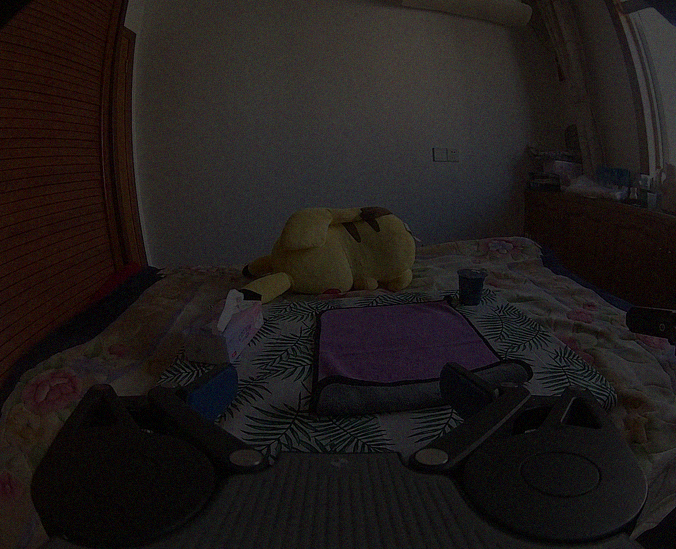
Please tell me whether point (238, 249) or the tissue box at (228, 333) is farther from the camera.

point (238, 249)

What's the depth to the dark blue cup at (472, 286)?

63.2 centimetres

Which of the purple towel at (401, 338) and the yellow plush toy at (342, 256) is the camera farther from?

the yellow plush toy

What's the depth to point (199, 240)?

178.4 centimetres

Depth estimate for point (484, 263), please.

97.9 centimetres

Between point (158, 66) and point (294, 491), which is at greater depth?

point (158, 66)

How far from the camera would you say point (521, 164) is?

170.5 centimetres

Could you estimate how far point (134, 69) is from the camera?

131.1 centimetres

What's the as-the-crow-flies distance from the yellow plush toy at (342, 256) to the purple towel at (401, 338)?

34.0 centimetres

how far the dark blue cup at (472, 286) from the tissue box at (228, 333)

48.9 centimetres

